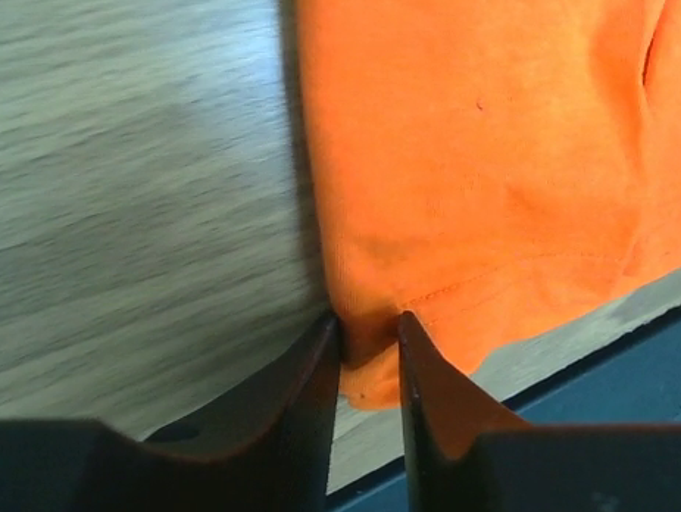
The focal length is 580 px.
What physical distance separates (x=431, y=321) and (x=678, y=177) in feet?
0.334

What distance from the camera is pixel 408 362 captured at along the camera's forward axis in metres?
0.108

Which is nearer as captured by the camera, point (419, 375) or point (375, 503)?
point (419, 375)

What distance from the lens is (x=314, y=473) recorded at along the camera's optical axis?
0.095 meters

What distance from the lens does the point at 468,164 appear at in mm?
145

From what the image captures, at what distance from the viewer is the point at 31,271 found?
0.374ft

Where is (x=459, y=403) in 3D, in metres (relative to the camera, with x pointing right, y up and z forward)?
(0.018, -0.022, 0.086)

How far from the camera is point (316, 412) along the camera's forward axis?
100mm

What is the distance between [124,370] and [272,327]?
3.5 cm

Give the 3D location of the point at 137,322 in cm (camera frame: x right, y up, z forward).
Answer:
(-4.4, -1.5, 12.9)

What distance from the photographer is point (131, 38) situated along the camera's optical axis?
4.01 inches

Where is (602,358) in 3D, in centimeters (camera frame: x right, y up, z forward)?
(10.7, -4.2, 22.6)

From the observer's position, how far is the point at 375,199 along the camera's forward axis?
0.449 ft

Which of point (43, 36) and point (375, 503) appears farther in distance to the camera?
point (375, 503)

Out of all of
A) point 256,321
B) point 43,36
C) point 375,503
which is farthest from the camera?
point 375,503

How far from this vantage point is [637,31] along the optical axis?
0.147 m

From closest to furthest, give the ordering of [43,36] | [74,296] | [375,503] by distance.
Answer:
[43,36]
[74,296]
[375,503]

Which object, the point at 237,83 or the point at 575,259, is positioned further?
the point at 575,259

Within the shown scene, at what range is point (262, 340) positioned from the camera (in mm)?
146

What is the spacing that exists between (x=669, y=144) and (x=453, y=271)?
0.282ft

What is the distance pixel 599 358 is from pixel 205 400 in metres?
0.159

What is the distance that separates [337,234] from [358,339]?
3.3 cm

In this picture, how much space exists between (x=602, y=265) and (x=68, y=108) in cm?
16.1
